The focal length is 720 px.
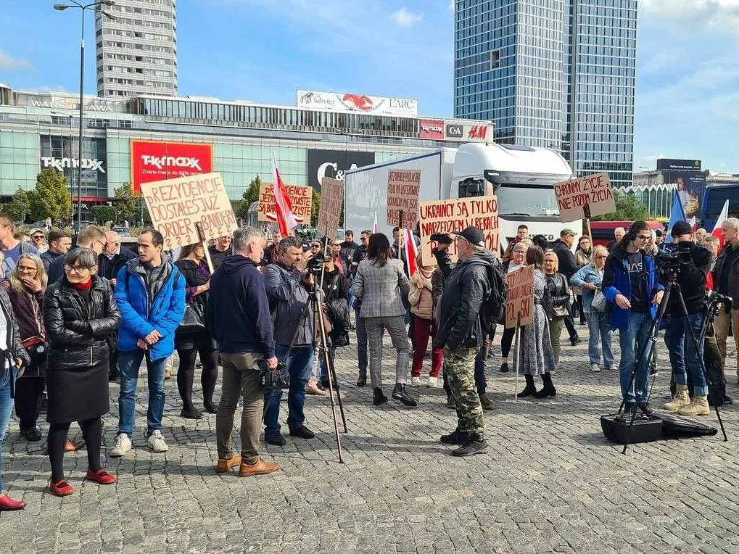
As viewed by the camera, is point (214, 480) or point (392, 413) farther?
point (392, 413)

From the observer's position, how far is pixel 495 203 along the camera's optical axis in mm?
10330

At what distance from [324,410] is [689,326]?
393 centimetres

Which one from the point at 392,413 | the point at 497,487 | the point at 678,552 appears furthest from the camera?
the point at 392,413

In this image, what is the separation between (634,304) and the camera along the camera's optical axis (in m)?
7.38

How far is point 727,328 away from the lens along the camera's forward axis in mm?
9407

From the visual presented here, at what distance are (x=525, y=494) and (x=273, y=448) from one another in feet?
7.91

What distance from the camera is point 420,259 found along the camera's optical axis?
32.2 feet

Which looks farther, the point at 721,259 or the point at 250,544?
the point at 721,259

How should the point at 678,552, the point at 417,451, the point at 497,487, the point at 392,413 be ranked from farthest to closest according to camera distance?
1. the point at 392,413
2. the point at 417,451
3. the point at 497,487
4. the point at 678,552

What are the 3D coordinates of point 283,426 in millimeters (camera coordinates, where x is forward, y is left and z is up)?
(7383, 874, -1526)

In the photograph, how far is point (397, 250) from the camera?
14552 millimetres

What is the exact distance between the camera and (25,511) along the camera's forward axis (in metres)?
5.07

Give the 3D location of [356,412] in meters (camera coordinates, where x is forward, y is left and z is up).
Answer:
(7.91, 0.14, -1.50)

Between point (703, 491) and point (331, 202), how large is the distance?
7.71 metres

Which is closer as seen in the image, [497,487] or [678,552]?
[678,552]

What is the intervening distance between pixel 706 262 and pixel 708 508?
121 inches

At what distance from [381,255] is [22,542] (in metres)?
4.91

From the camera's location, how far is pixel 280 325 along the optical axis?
6533 mm

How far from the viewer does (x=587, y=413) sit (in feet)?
25.4

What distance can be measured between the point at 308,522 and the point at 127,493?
153 centimetres

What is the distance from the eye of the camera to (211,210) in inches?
359

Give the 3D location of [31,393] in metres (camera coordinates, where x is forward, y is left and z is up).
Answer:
(6.78, 3.14, -1.08)
